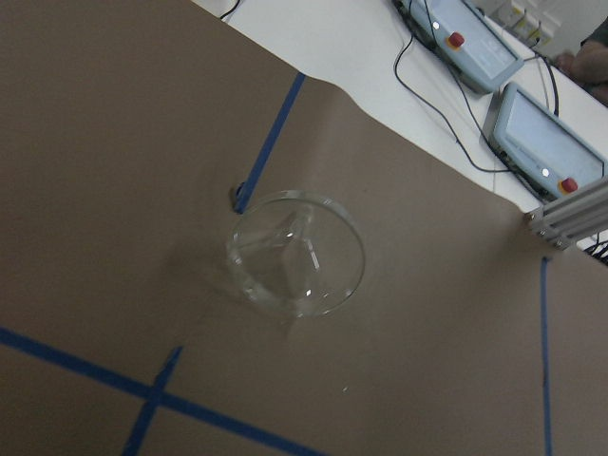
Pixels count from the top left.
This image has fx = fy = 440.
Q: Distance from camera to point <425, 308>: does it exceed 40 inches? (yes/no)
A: no
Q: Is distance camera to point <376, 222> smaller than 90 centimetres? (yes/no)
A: yes
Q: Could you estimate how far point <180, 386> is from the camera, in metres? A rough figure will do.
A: About 0.33 metres.
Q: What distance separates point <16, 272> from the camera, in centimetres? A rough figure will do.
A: The camera is 31 centimetres from point <16, 272>.
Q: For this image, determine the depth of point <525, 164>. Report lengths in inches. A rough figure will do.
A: Looks like 32 inches.
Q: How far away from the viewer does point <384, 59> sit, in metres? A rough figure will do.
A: 0.79 metres or so.
